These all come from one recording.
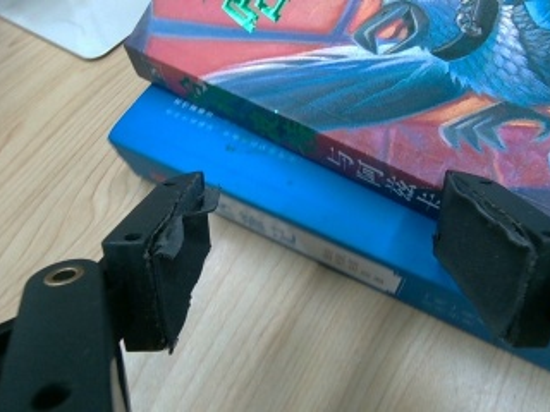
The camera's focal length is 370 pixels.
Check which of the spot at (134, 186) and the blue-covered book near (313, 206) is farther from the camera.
the spot at (134, 186)
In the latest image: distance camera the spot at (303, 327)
approx. 13.0 centimeters
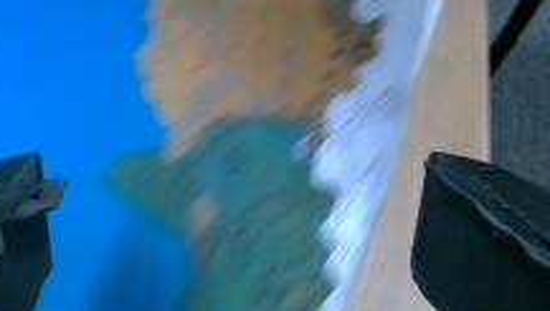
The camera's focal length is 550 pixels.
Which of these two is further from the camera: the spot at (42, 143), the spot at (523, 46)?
the spot at (523, 46)
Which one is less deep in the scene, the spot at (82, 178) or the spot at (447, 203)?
the spot at (447, 203)
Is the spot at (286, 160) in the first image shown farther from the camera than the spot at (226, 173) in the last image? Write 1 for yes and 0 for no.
0
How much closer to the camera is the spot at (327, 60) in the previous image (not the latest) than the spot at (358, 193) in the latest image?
4.6 centimeters
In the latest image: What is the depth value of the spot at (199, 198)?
approx. 15.1 centimeters
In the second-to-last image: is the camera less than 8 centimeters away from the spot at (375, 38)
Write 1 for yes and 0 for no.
0
